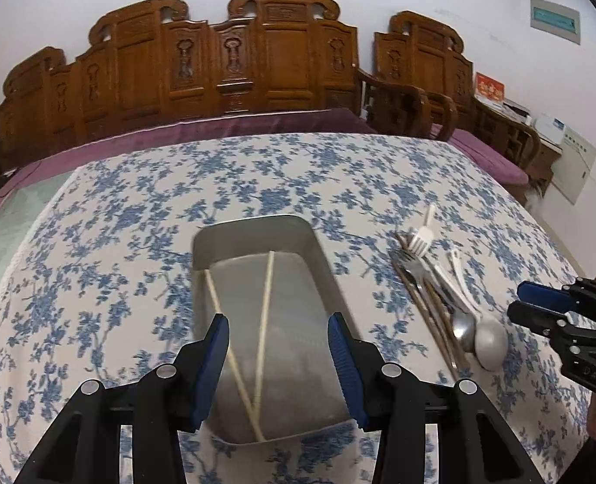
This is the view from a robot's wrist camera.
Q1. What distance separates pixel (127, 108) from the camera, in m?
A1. 0.953 meters

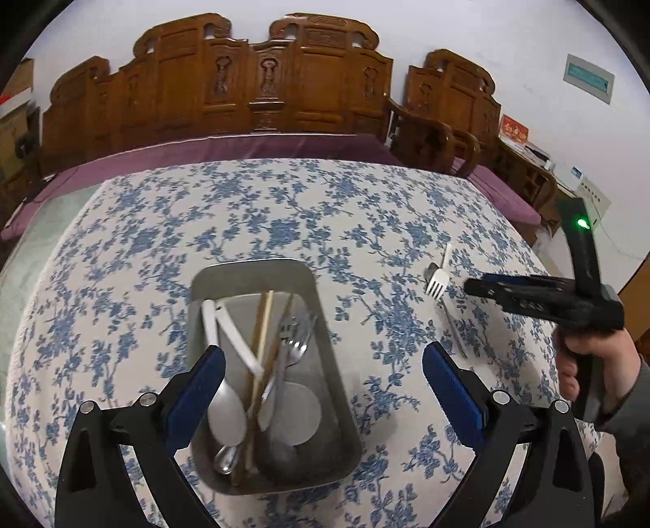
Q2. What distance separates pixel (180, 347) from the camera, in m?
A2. 0.225 meters

